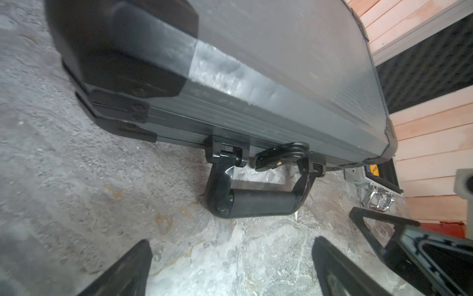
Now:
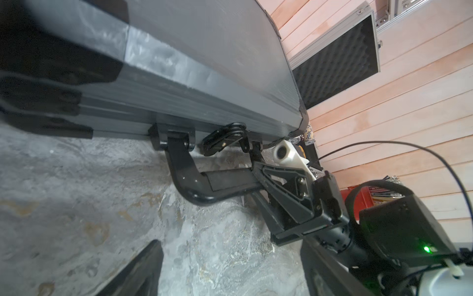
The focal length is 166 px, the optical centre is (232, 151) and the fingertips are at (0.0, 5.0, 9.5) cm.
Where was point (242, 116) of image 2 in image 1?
[306, 137]
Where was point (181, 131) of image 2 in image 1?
[235, 145]
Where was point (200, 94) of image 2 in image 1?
[261, 111]
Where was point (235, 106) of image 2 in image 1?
[300, 125]
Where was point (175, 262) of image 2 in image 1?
[223, 265]
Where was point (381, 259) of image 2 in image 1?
out of view
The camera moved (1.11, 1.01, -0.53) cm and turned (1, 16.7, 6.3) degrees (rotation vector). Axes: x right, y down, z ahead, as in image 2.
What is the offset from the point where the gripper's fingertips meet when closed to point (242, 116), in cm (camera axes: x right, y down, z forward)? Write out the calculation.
Match in image 1: (306, 137)
Lens distortion: small, but non-square pixels can throw off triangulation
Depth ≈ 15.0 cm
Right of the camera ≈ 0.9 cm
Down from the camera ≈ -2.9 cm
Offset = (right, down, depth) - fingertips = (0.9, -2.9, 15.0) - (0.0, 5.0, 9.5) = (0.9, -7.9, 5.5) cm
Would the fingertips close on that exact spot? no
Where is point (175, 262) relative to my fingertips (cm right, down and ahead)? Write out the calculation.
Match in image 1: (223, 265)
Lens distortion: small
With the camera's turn undone = (223, 265) rotated by (-1, -16.7, -6.3) degrees = (186, 278)
Shift in y = 278 - 262 = 16 px
Pixels from centre = 278 - 151 = 127 px
Depth = (focal length · move down - pixels from centre · move ahead) / shift = (166 · 1.01 - 127 · (-0.53)) / 16 = (167.66 - (-67.31)) / 16 = 234.97 / 16 = 14.7 cm
Right of the camera ≈ -5.1 cm
Down from the camera ≈ 9.2 cm
Offset = (right, down, depth) - fingertips = (-5.1, 9.2, 14.7) - (0.0, 5.0, 9.5) = (-5.1, 4.2, 5.2) cm
Would the fingertips close on that exact spot? no
